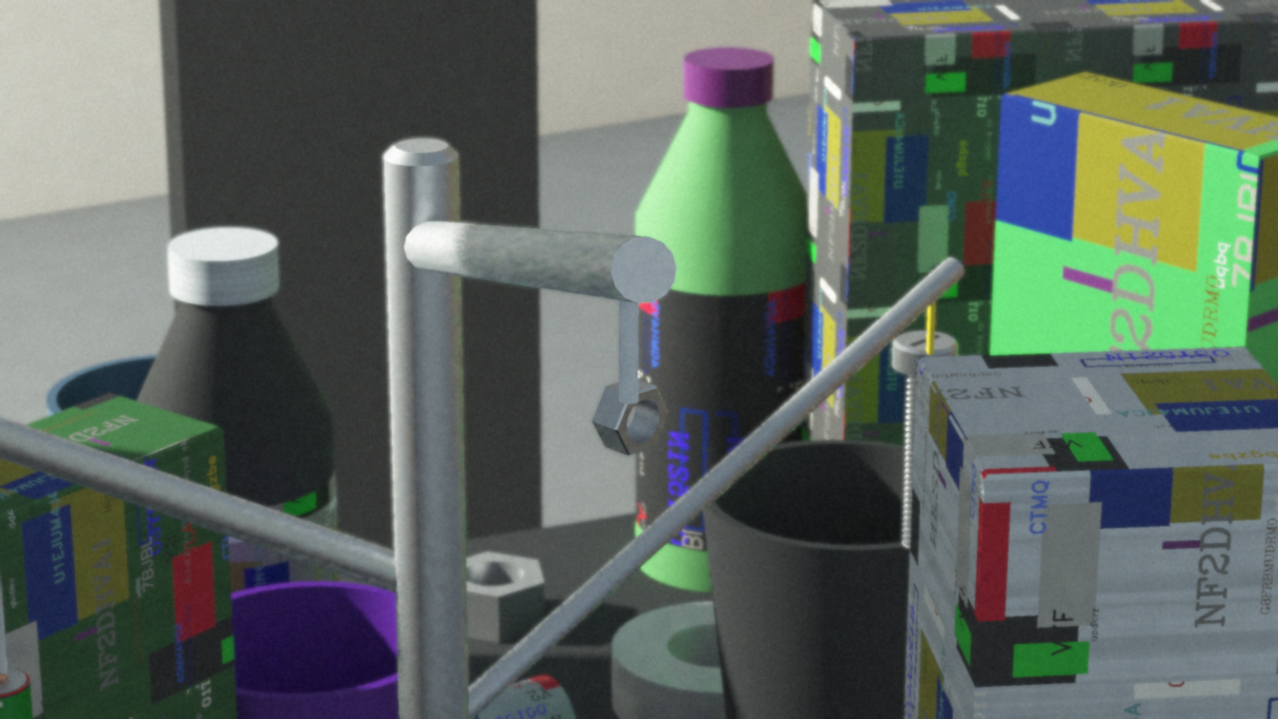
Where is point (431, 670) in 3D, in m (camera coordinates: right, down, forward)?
(-0.041, 0.061, 0.608)

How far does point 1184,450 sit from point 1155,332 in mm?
288

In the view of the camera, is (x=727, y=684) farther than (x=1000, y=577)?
Yes

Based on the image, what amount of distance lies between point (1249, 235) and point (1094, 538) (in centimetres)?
27.8

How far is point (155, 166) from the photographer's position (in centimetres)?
428.1

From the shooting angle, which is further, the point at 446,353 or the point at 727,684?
the point at 727,684

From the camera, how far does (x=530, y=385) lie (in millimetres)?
2423

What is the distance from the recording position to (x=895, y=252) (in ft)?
3.16

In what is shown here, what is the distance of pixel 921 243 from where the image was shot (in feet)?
3.16

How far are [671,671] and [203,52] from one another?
1.36 metres

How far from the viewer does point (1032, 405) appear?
619mm

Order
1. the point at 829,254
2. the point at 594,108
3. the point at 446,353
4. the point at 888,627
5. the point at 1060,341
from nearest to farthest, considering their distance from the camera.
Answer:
the point at 446,353 → the point at 888,627 → the point at 1060,341 → the point at 829,254 → the point at 594,108

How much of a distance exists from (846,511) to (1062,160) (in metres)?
0.12

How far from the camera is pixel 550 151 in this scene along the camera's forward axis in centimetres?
450.6

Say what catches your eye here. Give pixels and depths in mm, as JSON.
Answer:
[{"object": "nut", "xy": [503, 597], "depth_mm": 1002}]

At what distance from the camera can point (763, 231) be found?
100.6cm

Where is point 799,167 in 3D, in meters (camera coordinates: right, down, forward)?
(0.231, -0.277, 4.432)

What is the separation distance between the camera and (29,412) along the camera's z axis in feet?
11.46
